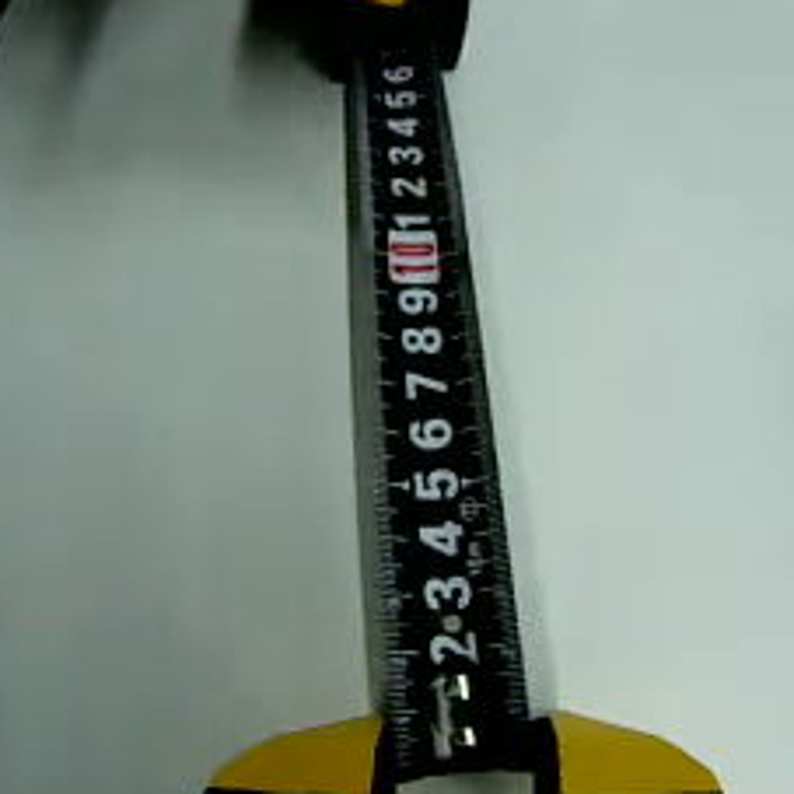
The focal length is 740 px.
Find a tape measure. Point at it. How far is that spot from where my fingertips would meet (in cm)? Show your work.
Where the fingertips would meet: at (490, 686), depth ≈ 12.5 cm
Tape measure: at (438, 561), depth ≈ 11.9 cm
Ahead = object depth - fingertip depth = 11.9 - 12.5 = -0.6 cm
Right of the fingertips ≈ -0.9 cm
Down from the fingertips ≈ -2.6 cm
Distance = sqrt(ahead^2 + right^2 + down^2) = sqrt((-0.6)^2 + (-0.9)^2 + (-2.6)^2) = 2.8 cm
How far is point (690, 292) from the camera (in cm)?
16.0
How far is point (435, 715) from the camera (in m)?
0.10
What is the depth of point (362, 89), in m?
0.18
